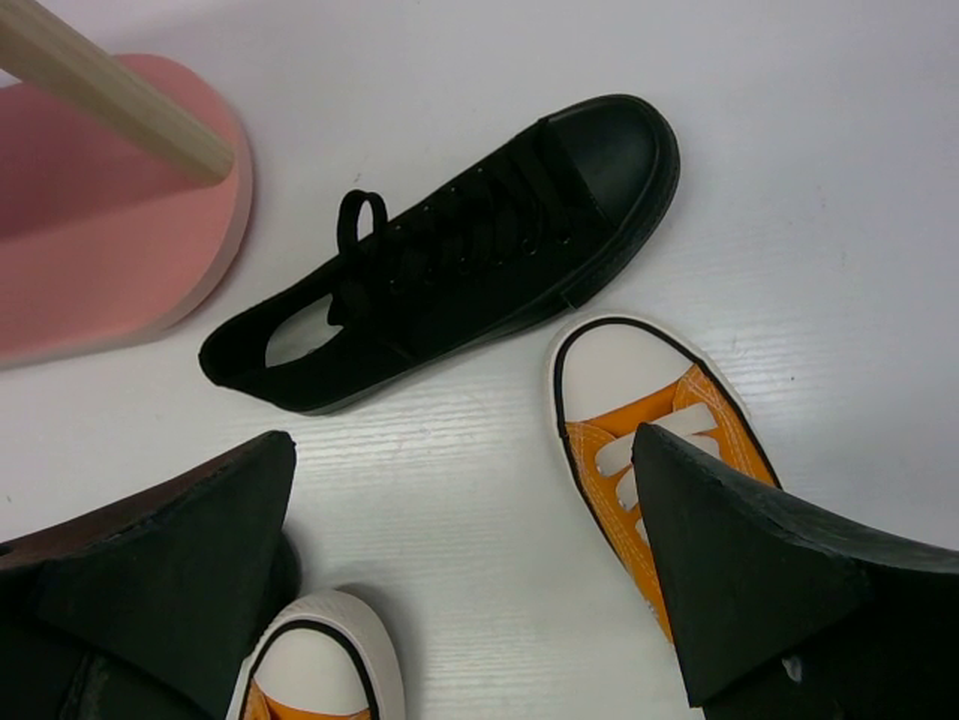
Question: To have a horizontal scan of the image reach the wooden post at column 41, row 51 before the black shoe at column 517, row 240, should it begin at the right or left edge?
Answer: left

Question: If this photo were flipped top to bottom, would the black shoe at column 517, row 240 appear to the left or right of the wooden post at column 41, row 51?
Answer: right

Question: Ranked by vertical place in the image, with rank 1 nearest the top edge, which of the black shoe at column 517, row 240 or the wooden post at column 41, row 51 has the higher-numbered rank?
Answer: the black shoe

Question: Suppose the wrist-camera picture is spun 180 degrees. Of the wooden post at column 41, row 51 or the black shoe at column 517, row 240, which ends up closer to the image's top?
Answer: the black shoe

